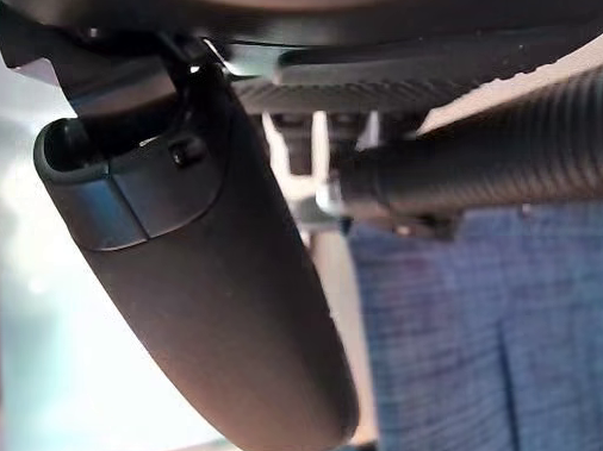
the surface at (x=224, y=16)-to-surface at (x=417, y=206) depth gap: 4 centimetres
estimated depth of the surface at (x=223, y=1): 4 centimetres
the surface at (x=445, y=155) depth estimate: 8 centimetres
camera depth of the surface at (x=241, y=293): 6 centimetres
the surface at (x=582, y=177) depth (from camera): 6 centimetres
Euclidean distance the surface at (x=417, y=206) to the surface at (x=55, y=137): 7 centimetres
